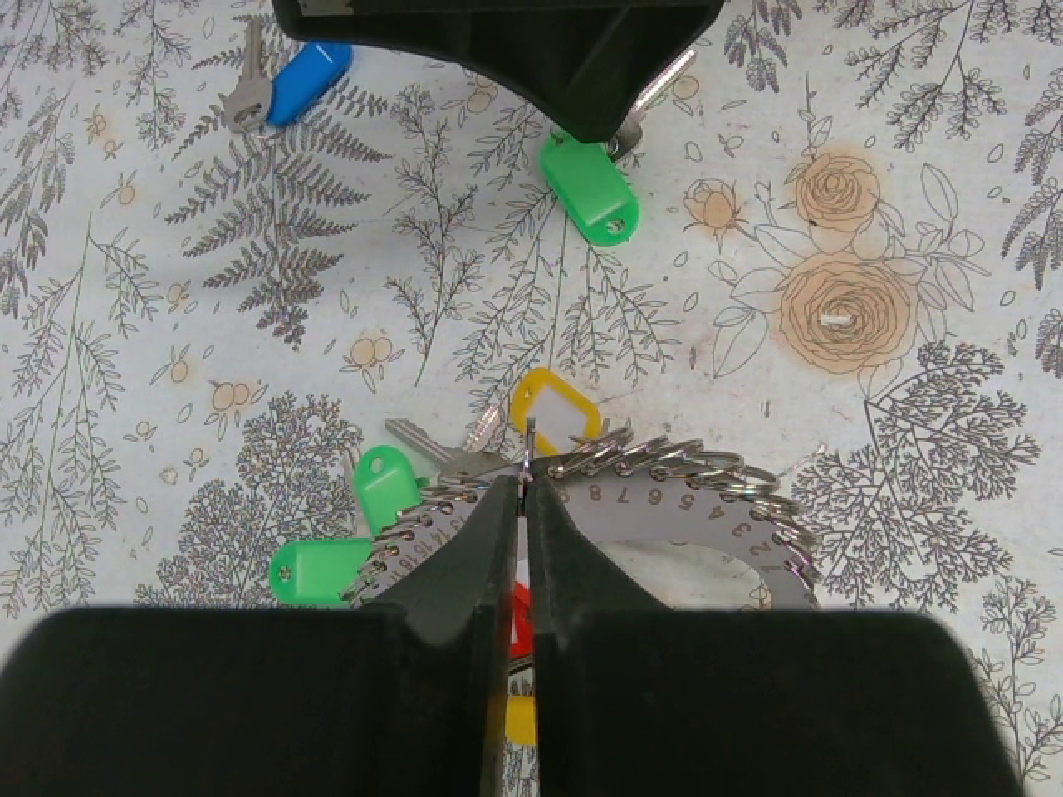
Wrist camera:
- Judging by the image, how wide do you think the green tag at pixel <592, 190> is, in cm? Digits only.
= 2.2
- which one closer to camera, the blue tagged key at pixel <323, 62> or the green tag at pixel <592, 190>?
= green tag
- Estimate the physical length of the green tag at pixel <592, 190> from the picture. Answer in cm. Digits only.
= 4.7
